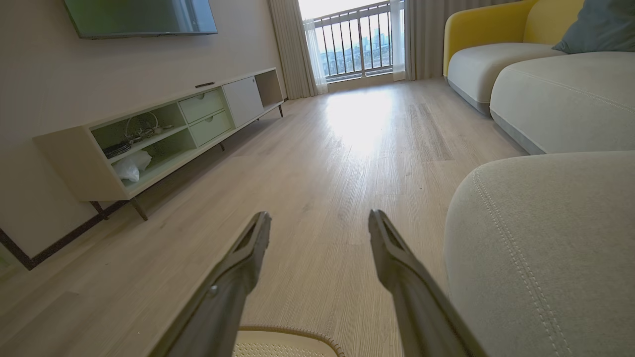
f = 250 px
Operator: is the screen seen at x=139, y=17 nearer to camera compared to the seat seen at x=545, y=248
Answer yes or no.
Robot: No.
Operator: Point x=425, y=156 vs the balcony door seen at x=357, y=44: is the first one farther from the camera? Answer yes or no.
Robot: No.
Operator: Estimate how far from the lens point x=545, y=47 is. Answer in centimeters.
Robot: Roughly 136.3 cm.
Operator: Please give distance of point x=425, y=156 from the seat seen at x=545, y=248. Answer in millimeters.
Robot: Roughly 1049 mm.
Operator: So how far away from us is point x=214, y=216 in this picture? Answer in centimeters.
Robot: Roughly 114.1 cm.
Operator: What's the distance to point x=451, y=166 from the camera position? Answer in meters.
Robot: Roughly 1.108 m.
